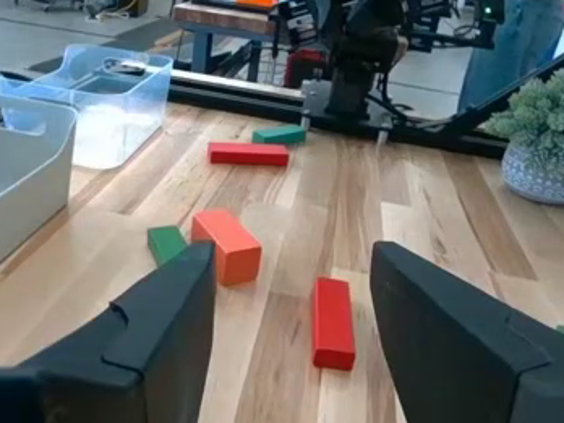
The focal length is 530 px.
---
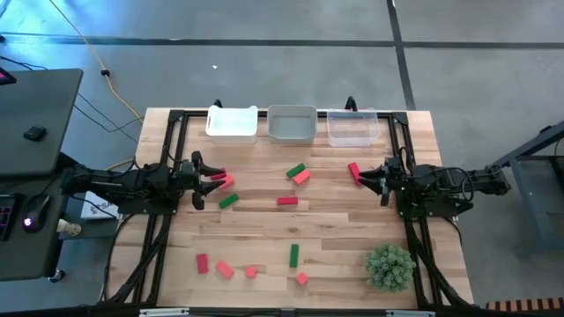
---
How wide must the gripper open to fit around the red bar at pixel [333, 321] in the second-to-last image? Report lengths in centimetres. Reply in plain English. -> The estimated width of the red bar at pixel [333, 321] in the second-to-last image is 2.8cm.
